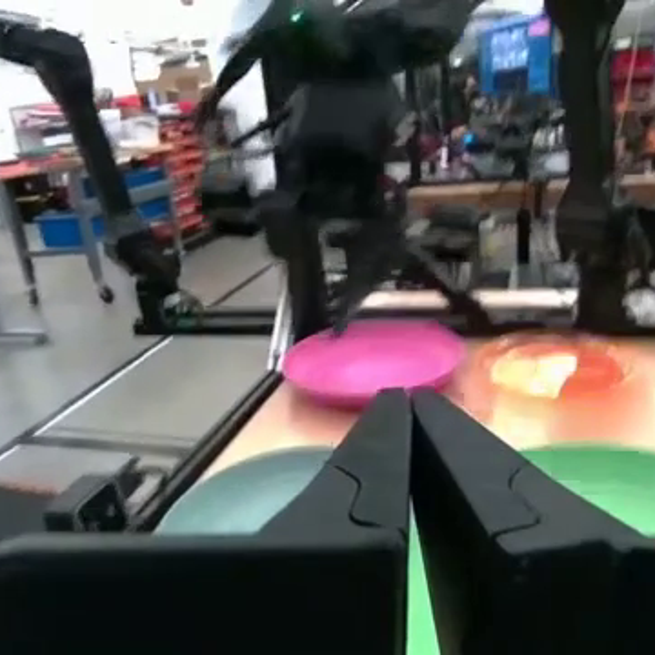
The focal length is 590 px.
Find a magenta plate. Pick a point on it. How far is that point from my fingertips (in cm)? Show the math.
Where the fingertips would meet: pixel (402, 427), depth ≈ 10.9 cm
Magenta plate: pixel (390, 353), depth ≈ 69.9 cm
Ahead = object depth − fingertip depth = 69.9 − 10.9 = 59.0 cm
Right of the fingertips ≈ 4.3 cm
Down from the fingertips ≈ 1.4 cm
Distance = √(ahead² + right² + down²) = √(59.0² + 4.3² + 1.4²) = 59.2 cm
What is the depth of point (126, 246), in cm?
80.4
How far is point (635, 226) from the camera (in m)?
0.637
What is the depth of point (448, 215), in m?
0.380
